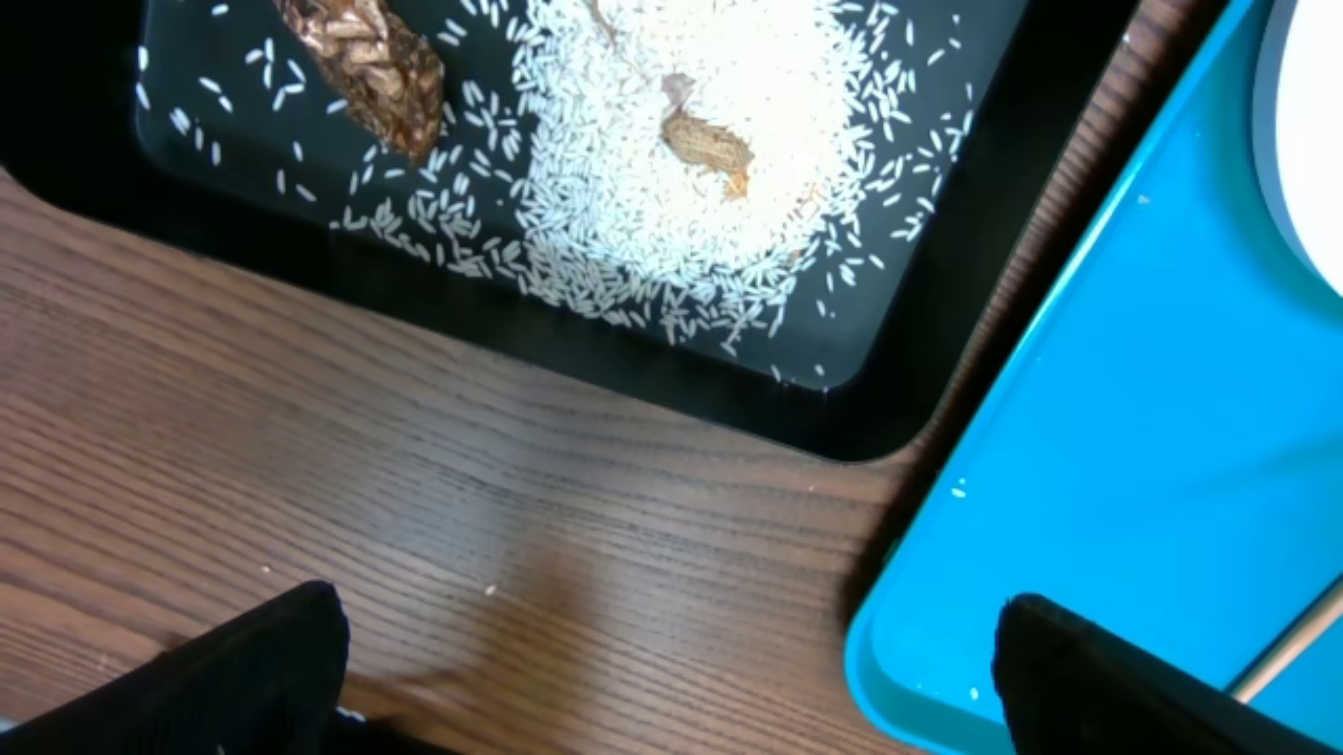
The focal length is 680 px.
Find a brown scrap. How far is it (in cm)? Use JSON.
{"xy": [380, 66], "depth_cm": 18.1}
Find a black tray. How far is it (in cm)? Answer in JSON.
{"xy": [76, 149], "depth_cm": 18.9}
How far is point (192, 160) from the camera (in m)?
0.21
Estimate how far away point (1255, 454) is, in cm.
25.6
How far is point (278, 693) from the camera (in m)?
0.08
